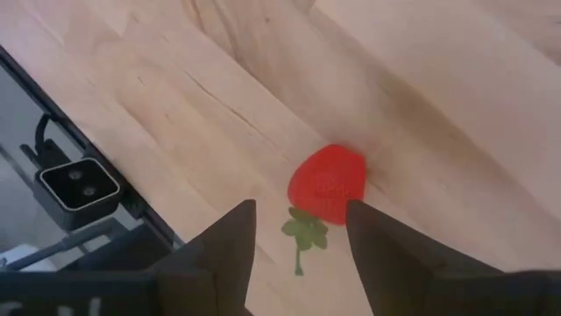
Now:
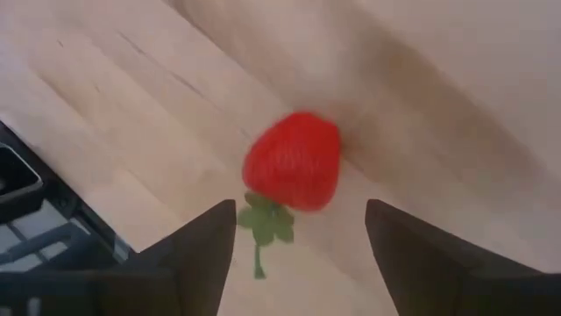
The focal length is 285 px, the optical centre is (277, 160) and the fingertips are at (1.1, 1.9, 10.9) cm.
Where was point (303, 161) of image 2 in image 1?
[337, 185]
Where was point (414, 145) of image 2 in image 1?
[425, 173]
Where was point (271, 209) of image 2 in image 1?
[310, 221]
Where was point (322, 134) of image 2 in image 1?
[352, 163]
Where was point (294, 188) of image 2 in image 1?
[329, 206]
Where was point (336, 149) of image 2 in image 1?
[362, 175]
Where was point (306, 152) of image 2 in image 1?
[339, 178]
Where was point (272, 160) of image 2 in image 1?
[312, 183]
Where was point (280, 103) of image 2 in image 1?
[318, 135]
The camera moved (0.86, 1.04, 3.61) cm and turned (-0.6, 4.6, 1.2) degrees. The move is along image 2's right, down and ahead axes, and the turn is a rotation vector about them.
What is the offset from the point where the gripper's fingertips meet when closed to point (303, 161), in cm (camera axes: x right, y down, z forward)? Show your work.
In image 1: (337, 185)
Lens distortion: small
Without the rotation = (337, 185) rotated by (0.6, -4.6, -1.2) degrees = (314, 181)
Disparity in y = 181 - 161 = 20 px
Pixels from centre = 181 - 160 = 21 px
Depth = (focal length · move down - pixels from centre · move ahead) / disparity = (285 · 1.04 - 21 · 3.61) / 20 = (296.4 - 75.81) / 20 = 220.59 / 20 = 11.0 cm
Right of the camera = (x - centre x) · depth / focal length = (303 - 277) · 11.0 / 285 = 1.0 cm
Down from the camera = (y - centre y) · depth / focal length = (161 - 160) · 11.0 / 285 = 0.0 cm
From the fingertips = (right, down, depth) - fingertips = (1.0, 0.0, 11.0) - (1.1, 1.9, 10.9) = (-0.1, -1.9, 0.1) cm
Would the fingertips close on that exact spot? maybe
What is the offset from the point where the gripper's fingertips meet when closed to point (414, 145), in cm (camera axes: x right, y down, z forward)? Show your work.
In image 1: (425, 173)
Lens distortion: small
Without the rotation = (425, 173) rotated by (0.6, -4.6, -1.2) degrees = (397, 167)
Disparity in y = 167 - 145 = 22 px
Pixels from centre = 167 - 160 = 7 px
Depth = (focal length · move down - pixels from centre · move ahead) / disparity = (285 · 1.04 - 7 · 3.61) / 22 = (296.4 - 25.27) / 22 = 271.13 / 22 = 12.3 cm
Right of the camera = (x - centre x) · depth / focal length = (414 - 277) · 12.3 / 285 = 5.9 cm
Down from the camera = (y - centre y) · depth / focal length = (145 - 160) · 12.3 / 285 = -0.6 cm
From the fingertips = (right, down, depth) - fingertips = (5.9, -0.6, 12.3) - (1.1, 1.9, 10.9) = (4.8, -2.5, 1.4) cm
Would the fingertips close on that exact spot? no
